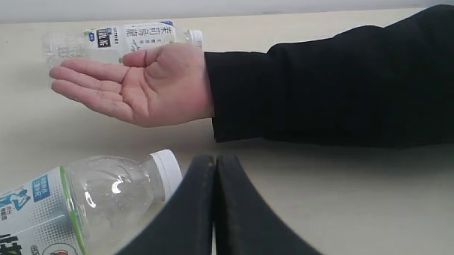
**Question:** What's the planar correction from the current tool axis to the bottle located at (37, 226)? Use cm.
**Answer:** 11.8 centimeters to the left and 10.5 centimeters down

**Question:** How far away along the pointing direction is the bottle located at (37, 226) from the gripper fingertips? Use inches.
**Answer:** about 3.9 inches

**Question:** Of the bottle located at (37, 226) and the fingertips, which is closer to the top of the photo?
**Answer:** the fingertips

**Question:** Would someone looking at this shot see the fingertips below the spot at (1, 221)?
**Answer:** no

